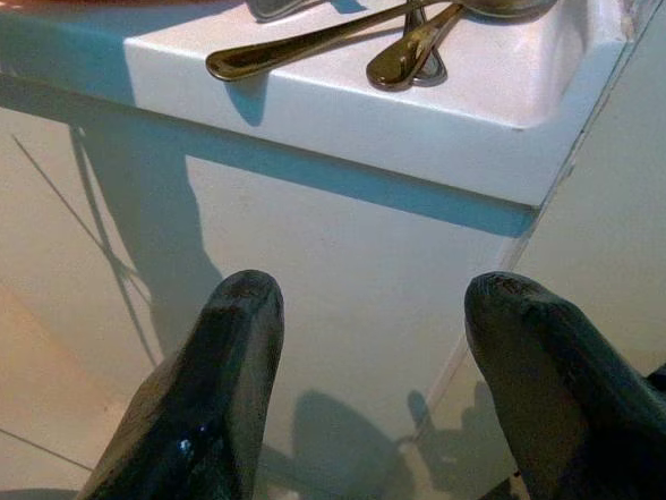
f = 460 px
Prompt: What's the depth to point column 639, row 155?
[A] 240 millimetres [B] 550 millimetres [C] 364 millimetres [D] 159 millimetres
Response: D

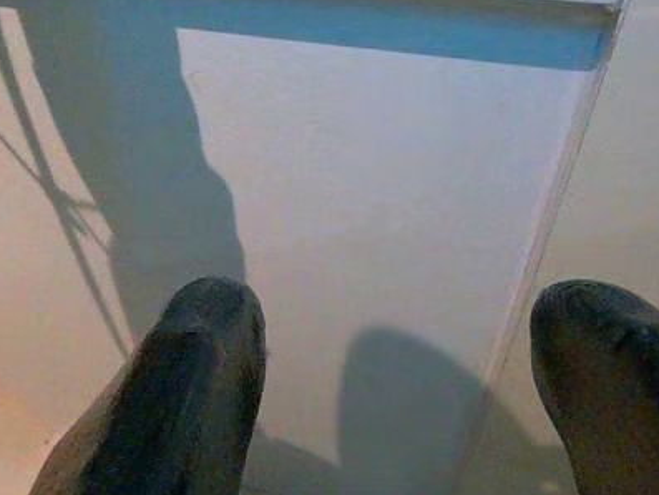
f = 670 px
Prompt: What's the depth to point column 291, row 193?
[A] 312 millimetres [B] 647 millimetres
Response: A

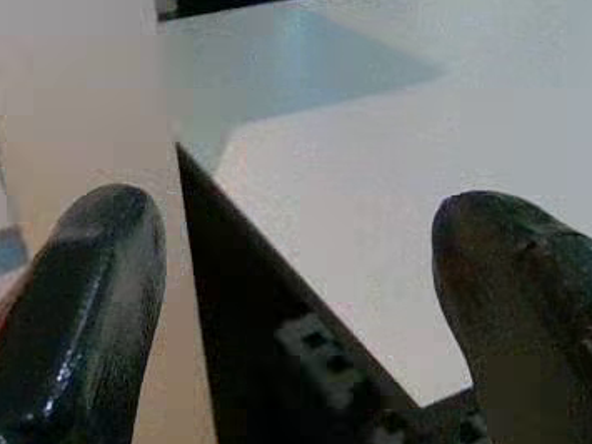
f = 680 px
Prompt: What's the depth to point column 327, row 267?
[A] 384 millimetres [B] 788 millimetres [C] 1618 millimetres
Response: A

